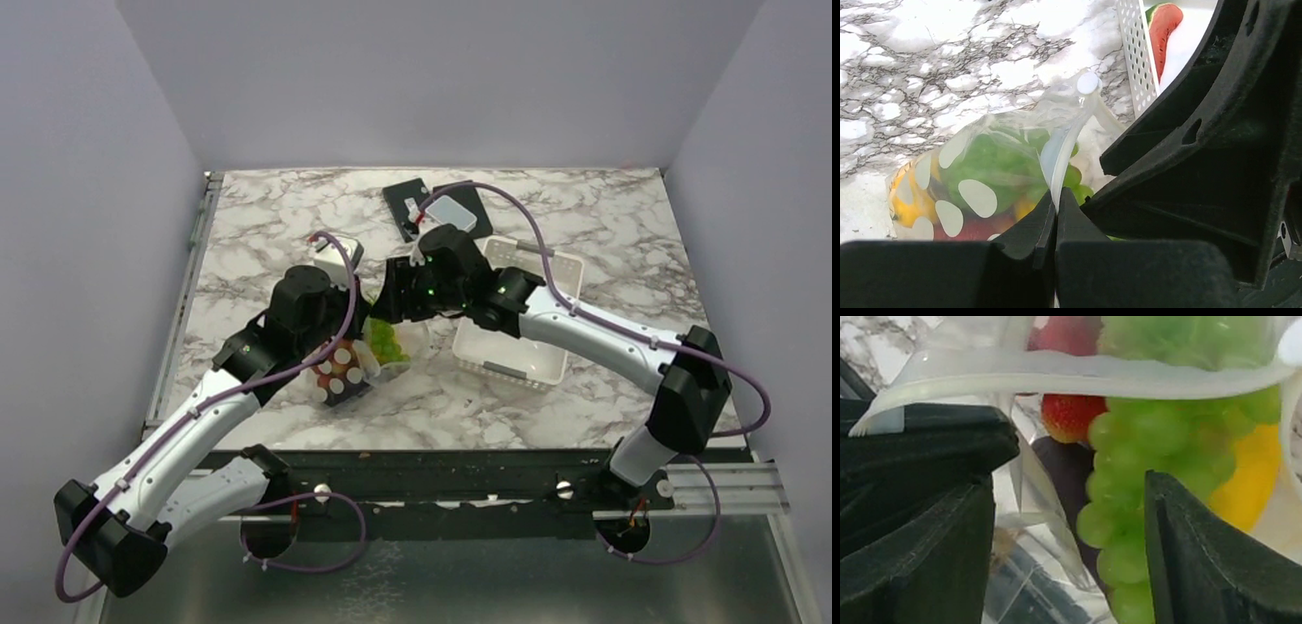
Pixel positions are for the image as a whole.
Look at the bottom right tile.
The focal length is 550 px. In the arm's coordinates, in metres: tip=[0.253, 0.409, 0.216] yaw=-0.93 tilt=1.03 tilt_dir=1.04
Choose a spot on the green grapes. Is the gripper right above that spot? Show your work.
Green grapes: pixel (1166, 439)
Going straight down, the gripper lands at: (1274, 456)
Gap right in the picture ≈ 0.004 m
Gap up in the picture ≈ 0.012 m
Picture right, in the arm's axes = (cos(yaw), sin(yaw)) = (cos(-0.93), sin(-0.93)) = (0.598, -0.802)
Picture up, in the arm's axes = (-sin(yaw), cos(yaw)) = (0.802, 0.598)
Move = gap right × picture right + gap up × picture up = 0.004 × (0.598, -0.802) + 0.012 × (0.802, 0.598) = (0.012, 0.004) m
Target = tip + move = (0.253, 0.409) + (0.012, 0.004) = (0.265, 0.413) m
Length of the move = √(0.012² + 0.004²) = 0.013 m
Lined up (within 0.02 m)? 0.013 < 0.02, so yes
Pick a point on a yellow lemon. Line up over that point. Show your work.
Yellow lemon: pixel (1256, 474)
Going straight down, the gripper lands at: (1274, 456)
Gap right in the picture ≈ 0.020 m (measured parallel to the ground, though from here the point appears left of the landing spot)
Gap up in the picture ≈ -0.003 m
Picture right, in the arm's axes = (cos(yaw), sin(yaw)) = (cos(-0.93), sin(-0.93)) = (0.598, -0.802)
Picture up, in the arm's axes = (-sin(yaw), cos(yaw)) = (0.802, 0.598)
Move = gap right × picture right + gap up × picture up = 0.020 × (0.598, -0.802) + (-0.003) × (0.802, 0.598) = (0.010, -0.018) m
Target = tip + move = (0.253, 0.409) + (0.010, -0.018) = (0.263, 0.391) m
Length of the move = √(0.010² + (-0.018)²) = 0.021 m
Lined up to begin with (within 0.02 m)? 0.021 ≥ 0.02, so no
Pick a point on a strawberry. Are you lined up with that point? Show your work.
Strawberry: pixel (1072, 415)
Going straight down, the gripper lands at: (1274, 456)
Gap right in the picture ≈ -0.079 m
Gap up in the picture ≈ 0.025 m
Picture right, in the arm's axes = (cos(yaw), sin(yaw)) = (cos(-0.93), sin(-0.93)) = (0.598, -0.802)
Picture up, in the arm's axes = (-sin(yaw), cos(yaw)) = (0.802, 0.598)
Move = gap right × picture right + gap up × picture up = -0.079 × (0.598, -0.802) + 0.025 × (0.802, 0.598) = (-0.027, 0.078) m
Target = tip + move = (0.253, 0.409) + (-0.027, 0.078) = (0.226, 0.487) m
Length of the move = √((-0.027)² + 0.078²) = 0.083 m
Lined up (within 0.02 m)? 0.083 ≥ 0.02, so no
